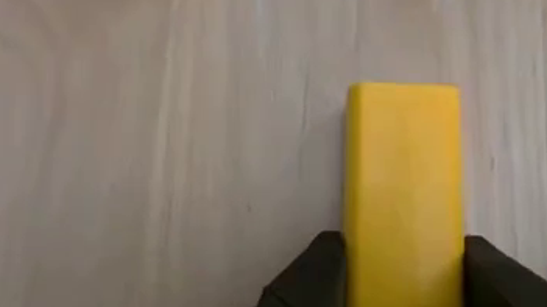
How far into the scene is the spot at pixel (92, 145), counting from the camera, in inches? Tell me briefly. 4.5 inches or so.
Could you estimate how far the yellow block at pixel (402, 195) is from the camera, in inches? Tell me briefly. Somewhere near 3.6 inches.
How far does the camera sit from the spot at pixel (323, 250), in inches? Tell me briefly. Around 3.8 inches.
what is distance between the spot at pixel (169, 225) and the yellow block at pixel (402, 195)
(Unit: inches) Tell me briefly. 1.9 inches or so.
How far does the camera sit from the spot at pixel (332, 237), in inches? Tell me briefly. That's 4.0 inches.
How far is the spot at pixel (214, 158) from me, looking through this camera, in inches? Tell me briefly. Close to 4.4 inches.
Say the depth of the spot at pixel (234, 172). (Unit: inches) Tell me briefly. It's roughly 4.3 inches from the lens.
